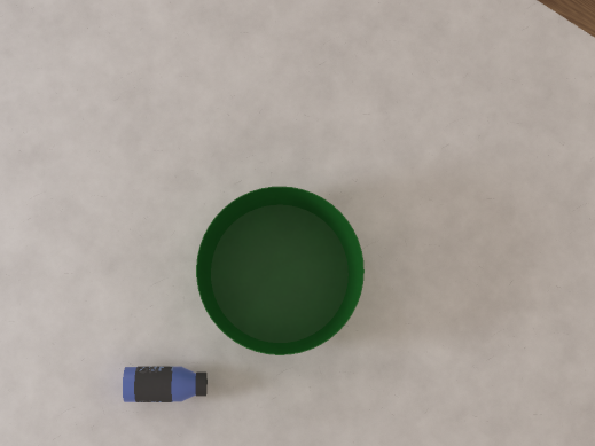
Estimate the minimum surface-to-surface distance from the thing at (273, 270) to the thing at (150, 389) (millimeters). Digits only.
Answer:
62
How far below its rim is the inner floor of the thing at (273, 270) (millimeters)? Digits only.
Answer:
105
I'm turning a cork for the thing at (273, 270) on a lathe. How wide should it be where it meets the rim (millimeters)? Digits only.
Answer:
204
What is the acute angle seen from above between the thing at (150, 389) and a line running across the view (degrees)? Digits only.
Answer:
0
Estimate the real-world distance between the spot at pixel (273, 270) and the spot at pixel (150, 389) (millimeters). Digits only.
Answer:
222
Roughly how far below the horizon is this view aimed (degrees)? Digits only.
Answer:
84
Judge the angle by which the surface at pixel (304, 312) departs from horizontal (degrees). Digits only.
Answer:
0
